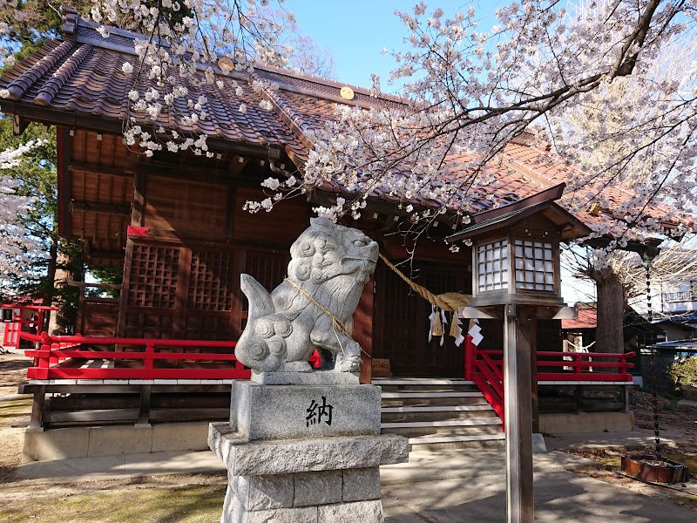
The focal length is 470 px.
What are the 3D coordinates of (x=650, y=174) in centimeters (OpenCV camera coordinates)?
(761, -218, 1173)

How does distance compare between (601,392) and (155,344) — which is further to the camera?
(601,392)

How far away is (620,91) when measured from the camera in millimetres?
12852

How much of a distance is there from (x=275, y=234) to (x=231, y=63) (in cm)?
573

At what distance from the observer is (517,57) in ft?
19.6

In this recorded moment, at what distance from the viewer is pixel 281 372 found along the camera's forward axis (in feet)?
11.9

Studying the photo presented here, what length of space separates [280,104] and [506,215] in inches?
254

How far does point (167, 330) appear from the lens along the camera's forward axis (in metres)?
7.99

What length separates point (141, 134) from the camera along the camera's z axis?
6.65 m

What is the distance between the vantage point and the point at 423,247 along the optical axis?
9922 mm

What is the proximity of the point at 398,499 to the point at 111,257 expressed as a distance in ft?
45.8

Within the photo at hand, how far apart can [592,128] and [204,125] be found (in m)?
10.4

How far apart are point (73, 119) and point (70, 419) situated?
417 cm

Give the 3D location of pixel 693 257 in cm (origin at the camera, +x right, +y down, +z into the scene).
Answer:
(1094, -12, 1479)

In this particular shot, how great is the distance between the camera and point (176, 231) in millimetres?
8242

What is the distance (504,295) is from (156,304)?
19.7 feet

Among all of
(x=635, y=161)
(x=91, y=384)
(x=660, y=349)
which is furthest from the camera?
(x=660, y=349)

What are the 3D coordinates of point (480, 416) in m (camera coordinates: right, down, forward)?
(2.38, 2.79, 8.41)

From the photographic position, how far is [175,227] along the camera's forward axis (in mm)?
8266

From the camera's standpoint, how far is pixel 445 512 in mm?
4926

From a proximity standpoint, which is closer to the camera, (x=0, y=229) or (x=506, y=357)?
(x=506, y=357)

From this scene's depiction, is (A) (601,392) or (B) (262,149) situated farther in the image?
(A) (601,392)

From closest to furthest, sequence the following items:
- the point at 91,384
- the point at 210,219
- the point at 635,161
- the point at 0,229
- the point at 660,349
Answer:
the point at 91,384 < the point at 210,219 < the point at 635,161 < the point at 0,229 < the point at 660,349
